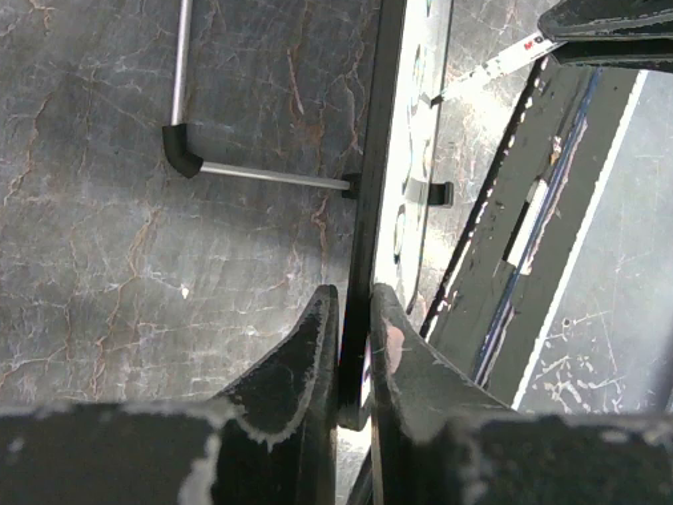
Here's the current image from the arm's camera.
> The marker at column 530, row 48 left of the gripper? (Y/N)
N.
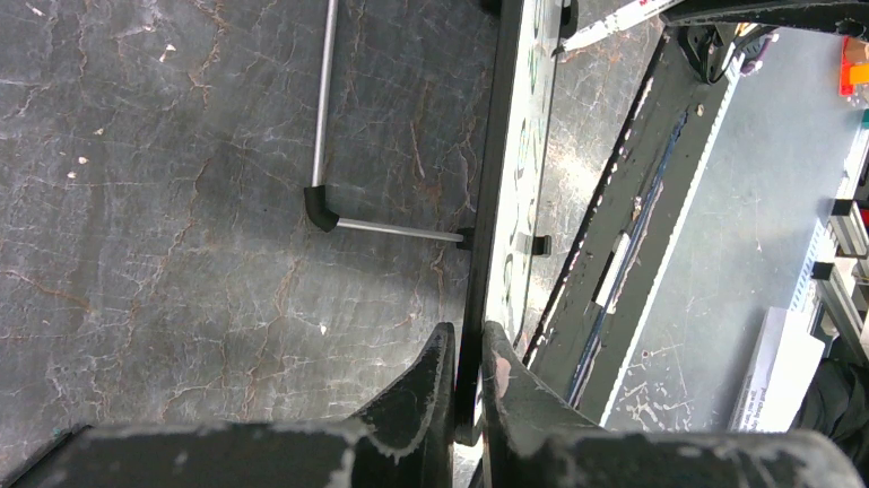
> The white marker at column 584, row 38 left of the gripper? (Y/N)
N.
